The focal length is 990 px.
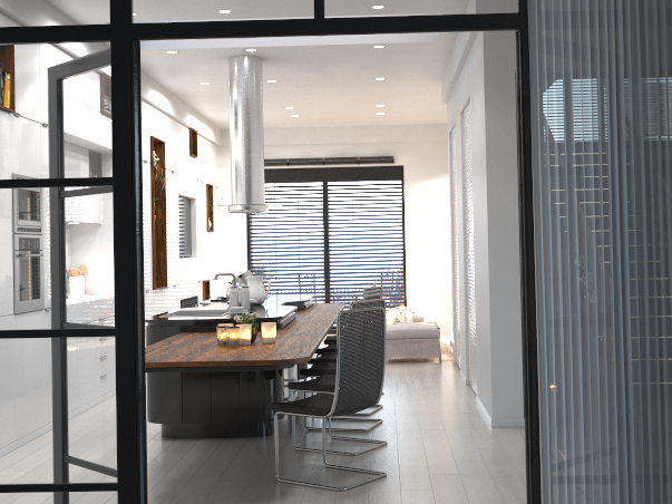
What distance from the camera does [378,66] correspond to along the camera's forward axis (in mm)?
10692

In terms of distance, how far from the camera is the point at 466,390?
9.38 meters

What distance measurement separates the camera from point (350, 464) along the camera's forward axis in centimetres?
631

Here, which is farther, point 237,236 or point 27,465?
point 237,236

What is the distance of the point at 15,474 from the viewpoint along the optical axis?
11.2 ft

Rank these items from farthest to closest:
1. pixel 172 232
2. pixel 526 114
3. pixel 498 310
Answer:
pixel 172 232 > pixel 498 310 > pixel 526 114

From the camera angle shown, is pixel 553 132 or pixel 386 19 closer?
pixel 553 132

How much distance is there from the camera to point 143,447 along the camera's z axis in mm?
3369

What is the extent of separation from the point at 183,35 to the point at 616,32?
4.70 feet

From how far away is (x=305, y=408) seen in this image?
5751 millimetres

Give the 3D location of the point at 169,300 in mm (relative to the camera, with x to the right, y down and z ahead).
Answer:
(-2035, 593, 12184)

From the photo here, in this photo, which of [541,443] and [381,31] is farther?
[381,31]

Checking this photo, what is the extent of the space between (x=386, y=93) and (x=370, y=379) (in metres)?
7.25

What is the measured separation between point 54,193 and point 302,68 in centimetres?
759

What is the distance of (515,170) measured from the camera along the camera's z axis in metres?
7.46

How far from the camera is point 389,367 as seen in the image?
11.4m

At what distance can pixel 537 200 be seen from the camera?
3.05 m

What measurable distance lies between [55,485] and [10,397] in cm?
34

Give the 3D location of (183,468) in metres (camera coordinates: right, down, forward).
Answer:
(-0.96, 1.37, 6.30)

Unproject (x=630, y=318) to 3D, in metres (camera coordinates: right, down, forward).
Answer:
(0.91, 0.20, 3.03)

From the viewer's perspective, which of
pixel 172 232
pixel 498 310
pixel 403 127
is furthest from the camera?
pixel 403 127

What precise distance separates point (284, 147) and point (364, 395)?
1046 cm

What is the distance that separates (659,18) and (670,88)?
22cm
